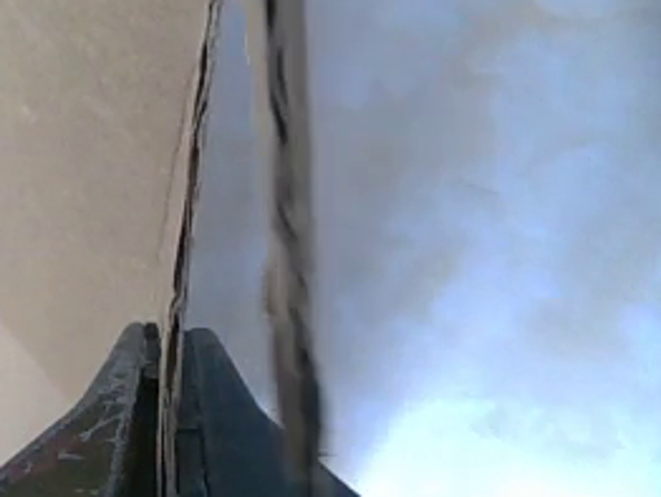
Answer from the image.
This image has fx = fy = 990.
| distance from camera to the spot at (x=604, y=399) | 33.0 centimeters. |
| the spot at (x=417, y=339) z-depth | 33.4 centimeters. |
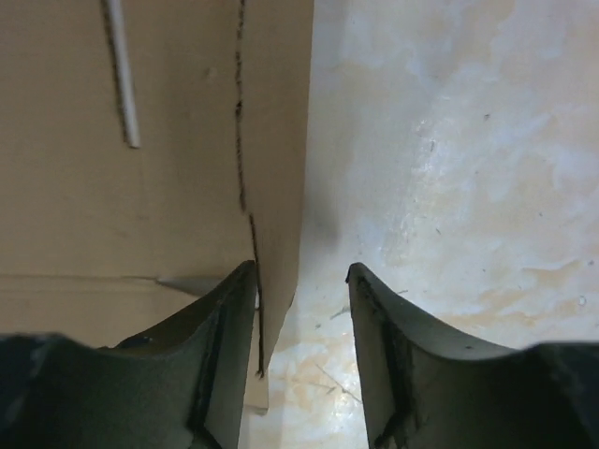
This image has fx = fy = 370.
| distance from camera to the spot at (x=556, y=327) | 19.1 centimeters. |
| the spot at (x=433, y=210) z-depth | 16.0 centimeters. |
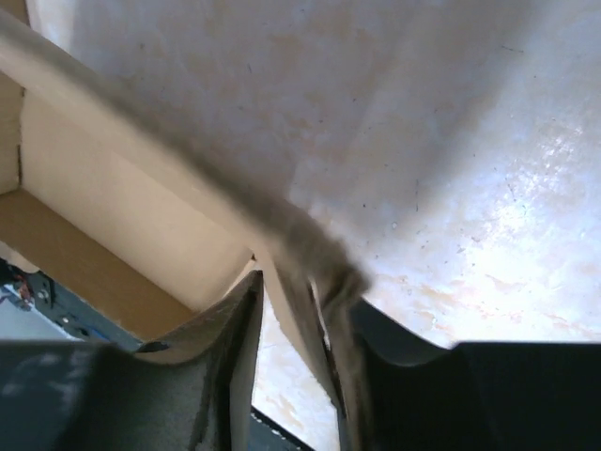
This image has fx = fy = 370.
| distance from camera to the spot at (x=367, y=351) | 6.8 centimeters. |
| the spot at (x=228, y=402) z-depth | 7.3 centimeters. |
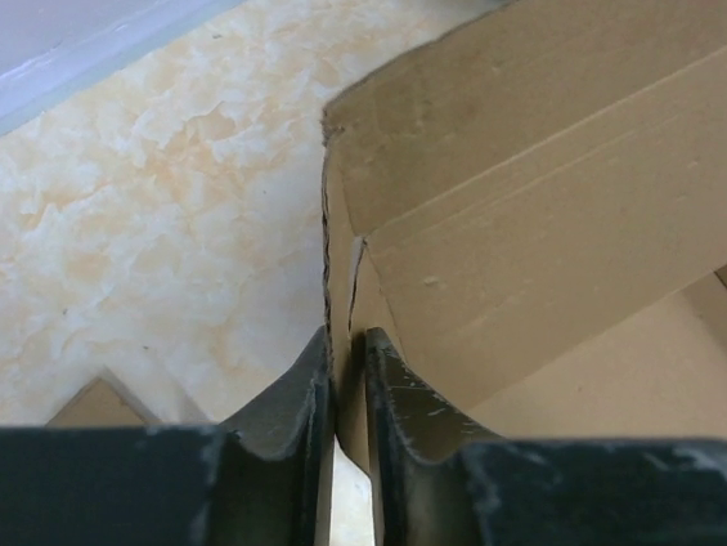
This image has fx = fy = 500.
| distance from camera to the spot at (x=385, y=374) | 10.7 centimeters. |
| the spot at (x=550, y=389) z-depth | 35.1 centimeters. |
